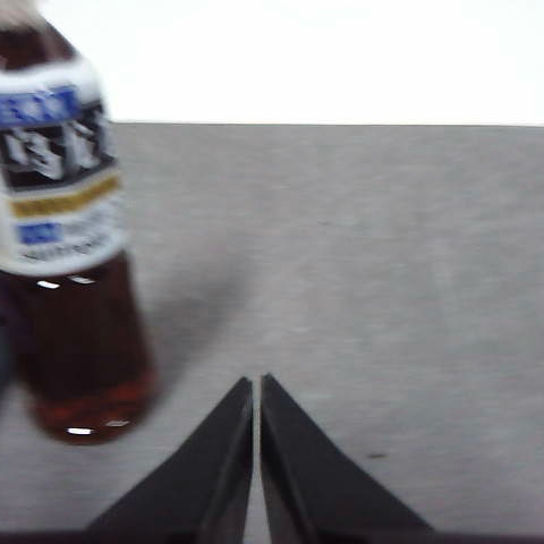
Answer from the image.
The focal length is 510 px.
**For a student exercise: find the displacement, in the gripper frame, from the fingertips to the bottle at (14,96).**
left 80 mm, up 64 mm, forward 74 mm

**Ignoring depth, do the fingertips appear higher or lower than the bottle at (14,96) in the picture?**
lower

